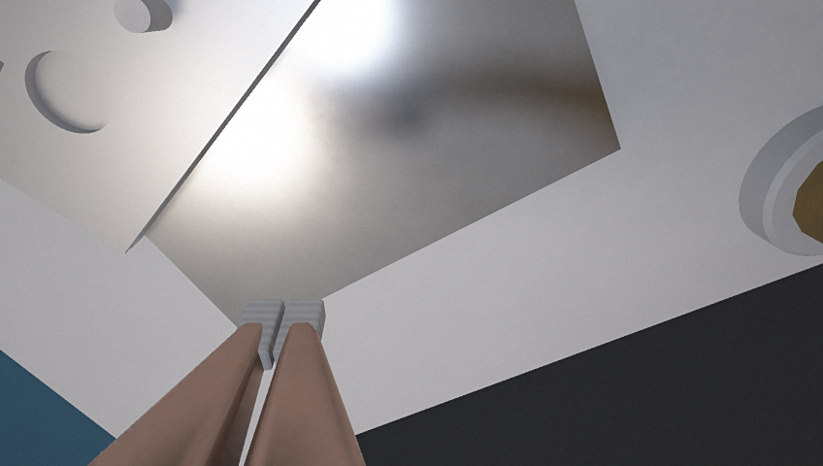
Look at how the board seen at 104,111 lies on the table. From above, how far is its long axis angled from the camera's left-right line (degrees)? 46 degrees
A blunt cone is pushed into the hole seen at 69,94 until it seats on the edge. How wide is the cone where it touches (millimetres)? 37 mm
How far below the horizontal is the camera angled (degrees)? 62 degrees
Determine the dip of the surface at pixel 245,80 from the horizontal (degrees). 0 degrees
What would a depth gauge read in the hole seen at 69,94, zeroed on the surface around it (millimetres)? 6 mm
